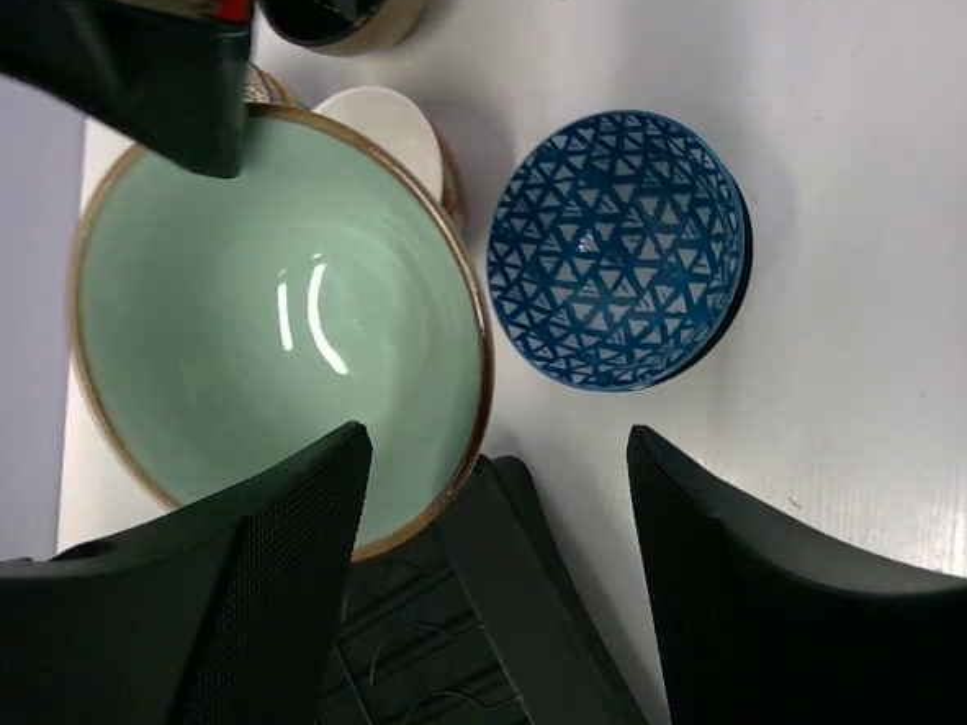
If I pad the canvas so the mint bowl near (278, 318) ends up centred, which side needs no padding, right or left?
A. left B. right
B
Which border of the image, left or right, is farther from the mint bowl near (278, 318)?
A. right B. left
A
